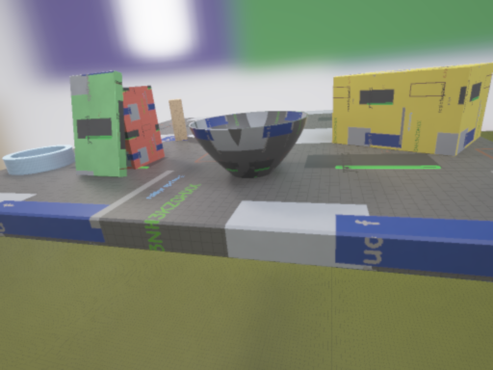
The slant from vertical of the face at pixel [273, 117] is 20 deg.
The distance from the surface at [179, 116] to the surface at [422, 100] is 40.6 centimeters.
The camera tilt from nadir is 70 deg.
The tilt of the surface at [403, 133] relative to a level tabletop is 90 deg.
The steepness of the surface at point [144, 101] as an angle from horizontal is 90 deg.
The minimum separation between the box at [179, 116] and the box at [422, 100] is 28.7 centimeters.
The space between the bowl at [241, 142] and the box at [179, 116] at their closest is 21.0 centimeters.
